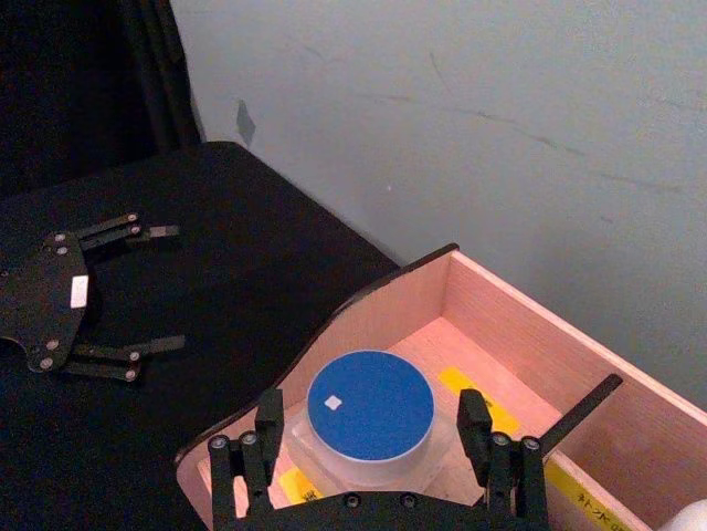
- the spot at pixel (347, 335) z-depth: 23.9 centimetres.
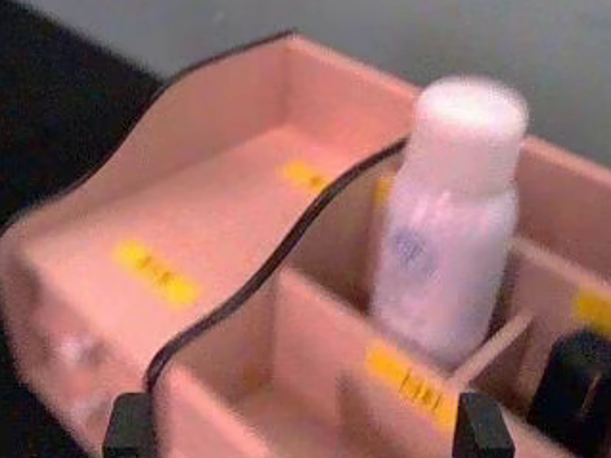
- the spot at pixel (422, 169) z-depth: 24.2 centimetres.
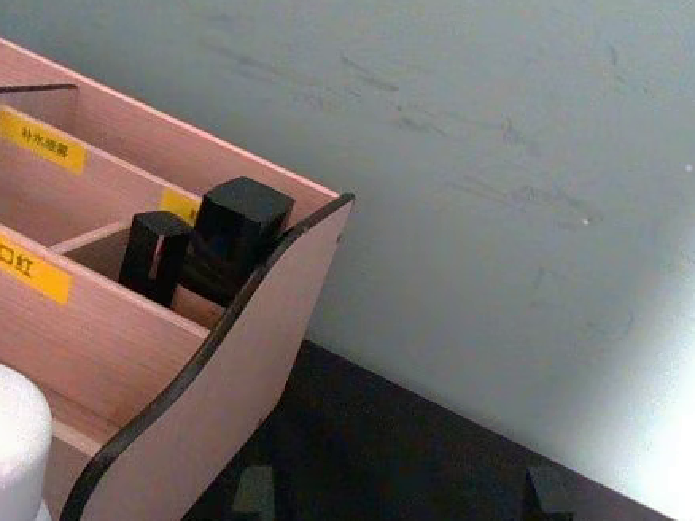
- the spot at pixel (156, 69) z-depth: 43.4 centimetres.
